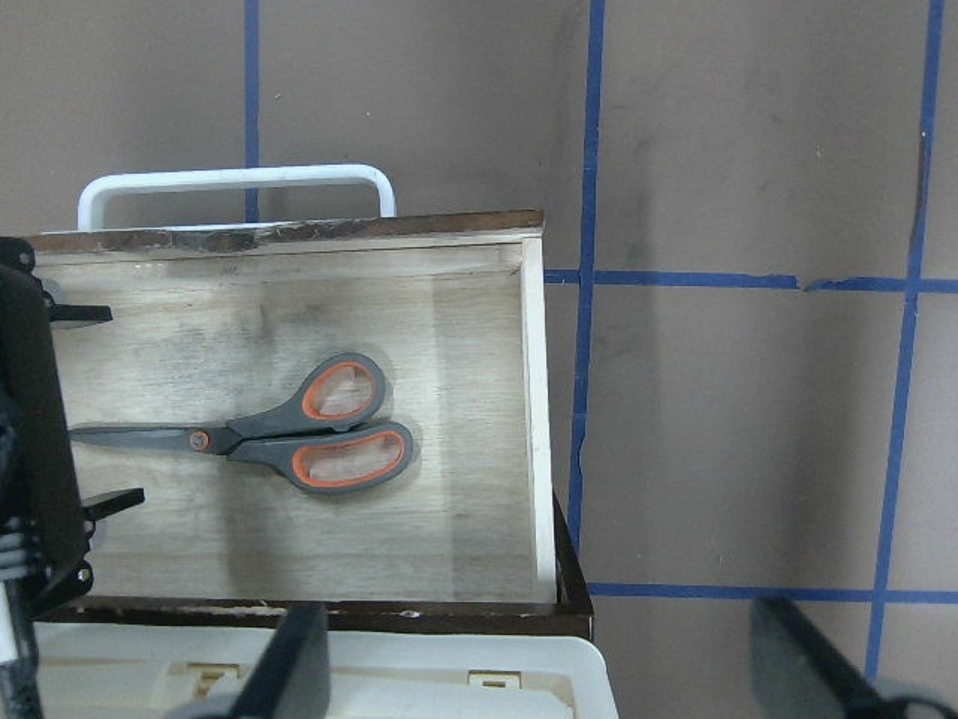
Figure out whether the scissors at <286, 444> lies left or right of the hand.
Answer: left
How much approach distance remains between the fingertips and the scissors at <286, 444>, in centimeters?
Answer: 23.4cm
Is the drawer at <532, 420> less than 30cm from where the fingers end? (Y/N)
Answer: Y
